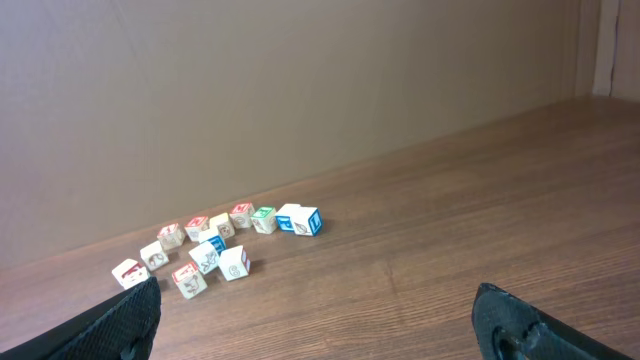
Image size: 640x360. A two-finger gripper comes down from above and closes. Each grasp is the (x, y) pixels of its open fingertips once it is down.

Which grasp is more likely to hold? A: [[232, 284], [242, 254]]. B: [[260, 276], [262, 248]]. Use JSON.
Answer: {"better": "A", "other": "misses"}

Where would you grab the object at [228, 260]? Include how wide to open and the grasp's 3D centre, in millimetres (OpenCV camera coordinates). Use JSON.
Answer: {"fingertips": [[219, 273], [257, 263]], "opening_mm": 53, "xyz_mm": [-104, 118, 427]}

